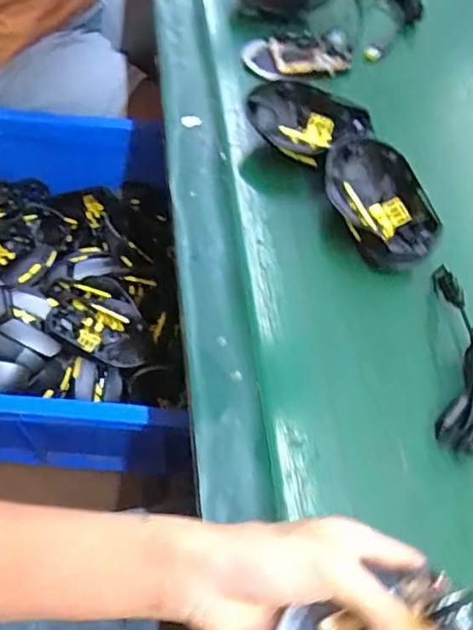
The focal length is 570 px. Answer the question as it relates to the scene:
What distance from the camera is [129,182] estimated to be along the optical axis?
2.835 ft

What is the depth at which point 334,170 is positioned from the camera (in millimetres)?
497

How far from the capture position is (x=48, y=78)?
2.842ft

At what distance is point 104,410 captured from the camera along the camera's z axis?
1.872ft

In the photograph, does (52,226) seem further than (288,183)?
Yes

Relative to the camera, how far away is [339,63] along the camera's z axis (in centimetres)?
62.0

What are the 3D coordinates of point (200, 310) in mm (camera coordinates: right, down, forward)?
(-29, -3, 455)

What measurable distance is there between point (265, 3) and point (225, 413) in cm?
47.0

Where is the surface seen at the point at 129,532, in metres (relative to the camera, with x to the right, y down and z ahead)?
(-0.056, 0.114, 0.287)

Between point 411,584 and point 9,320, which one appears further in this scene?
point 9,320

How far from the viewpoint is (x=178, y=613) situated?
11.19 inches

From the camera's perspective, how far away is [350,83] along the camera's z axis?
24.25 inches

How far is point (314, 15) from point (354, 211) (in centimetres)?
29.3

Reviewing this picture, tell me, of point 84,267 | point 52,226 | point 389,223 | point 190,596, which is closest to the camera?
point 190,596

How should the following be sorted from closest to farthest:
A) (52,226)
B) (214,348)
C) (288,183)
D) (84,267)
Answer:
(214,348) < (288,183) < (84,267) < (52,226)

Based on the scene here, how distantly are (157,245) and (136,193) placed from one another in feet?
0.364

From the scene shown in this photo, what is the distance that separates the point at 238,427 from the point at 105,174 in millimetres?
575

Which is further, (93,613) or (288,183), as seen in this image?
(288,183)

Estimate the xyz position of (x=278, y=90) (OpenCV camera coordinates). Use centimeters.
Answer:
(3.8, -20.4, 54.9)

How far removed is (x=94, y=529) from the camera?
11.38 inches

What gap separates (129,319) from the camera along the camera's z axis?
2.118ft

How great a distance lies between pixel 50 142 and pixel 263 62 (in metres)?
0.357

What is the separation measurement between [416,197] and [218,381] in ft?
0.758
